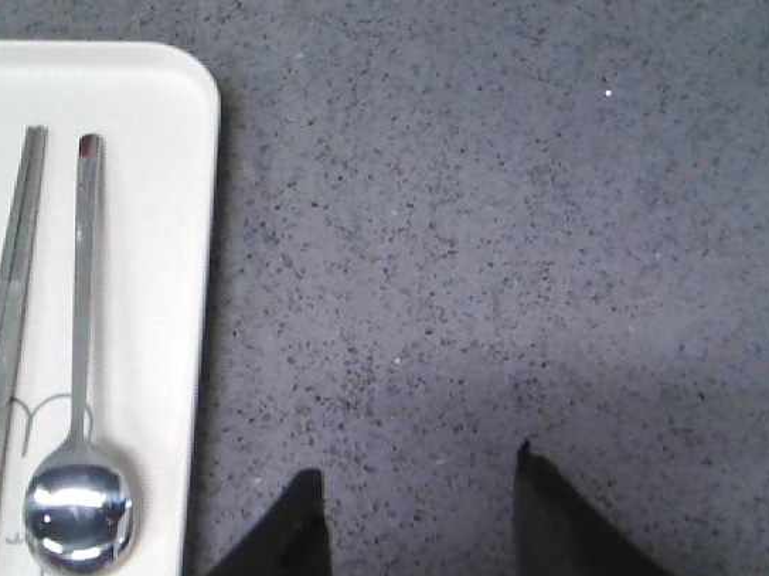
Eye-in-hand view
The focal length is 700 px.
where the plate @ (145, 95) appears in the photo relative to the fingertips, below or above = above
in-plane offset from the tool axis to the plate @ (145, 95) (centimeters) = left 12.2 / up 5.6
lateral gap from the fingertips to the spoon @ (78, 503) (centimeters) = left 11.7
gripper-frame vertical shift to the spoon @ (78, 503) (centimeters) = down 7.2
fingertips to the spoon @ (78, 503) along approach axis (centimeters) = 10.6
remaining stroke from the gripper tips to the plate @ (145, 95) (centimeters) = 22.9
